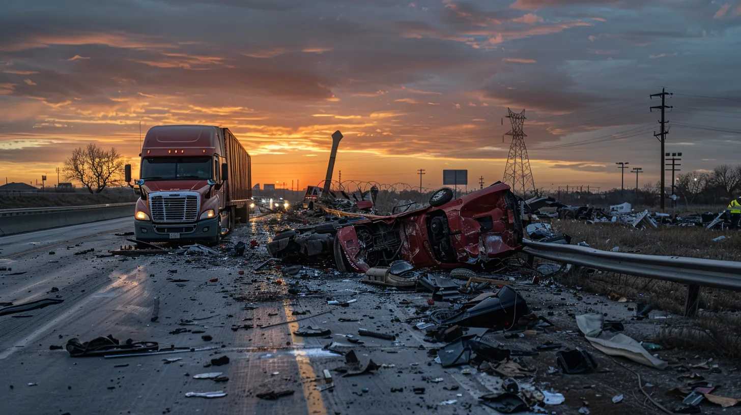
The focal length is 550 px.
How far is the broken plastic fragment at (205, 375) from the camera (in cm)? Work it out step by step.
Endpoints: (192, 376), (221, 375)
Real span ≈ 24.7 cm
Span in pixels = √((221 − 192)² + (376 − 375)²) = 29 px
Distance from the camera = focal length × real span / span in pixels = 550 × 24.7 / 29 = 468.4 cm
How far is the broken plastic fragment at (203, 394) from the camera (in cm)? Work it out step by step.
Endpoints: (184, 395), (227, 394)
Real span ≈ 33.1 cm
Span in pixels = √((227 − 184)² + (395 − 394)²) = 43 px
Distance from the camera = focal length × real span / span in pixels = 550 × 33.1 / 43 = 423.4 cm
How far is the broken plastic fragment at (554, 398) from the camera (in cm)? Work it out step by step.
Endpoints: (542, 394), (565, 398)
Real span ≈ 17.3 cm
Span in pixels = √((565 − 542)² + (398 − 394)²) = 23 px
Distance from the camera = focal length × real span / span in pixels = 550 × 17.3 / 23 = 413.7 cm
